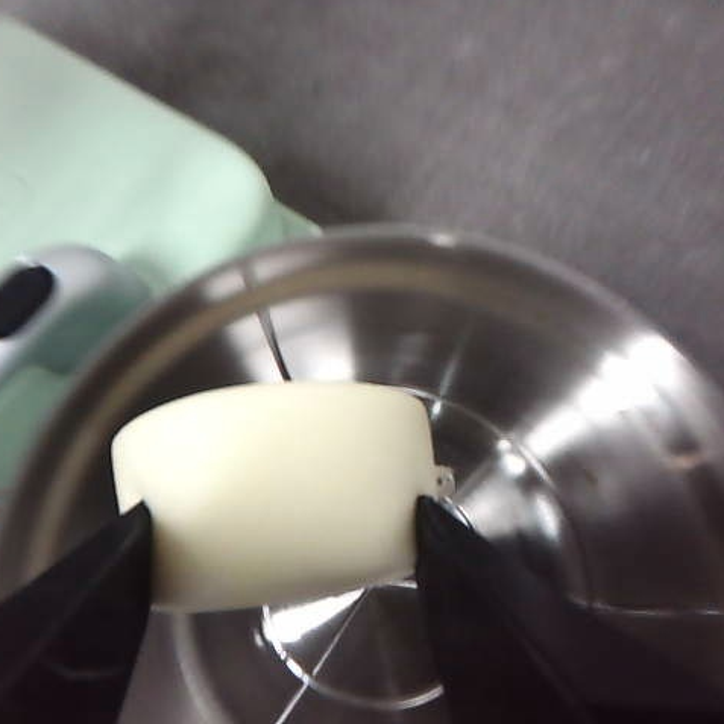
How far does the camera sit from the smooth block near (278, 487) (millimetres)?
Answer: It's roughly 101 millimetres from the lens.
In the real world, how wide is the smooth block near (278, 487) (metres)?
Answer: Around 0.033 metres, I'd say.
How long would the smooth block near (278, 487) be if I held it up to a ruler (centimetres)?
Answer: It's 4.8 centimetres long.
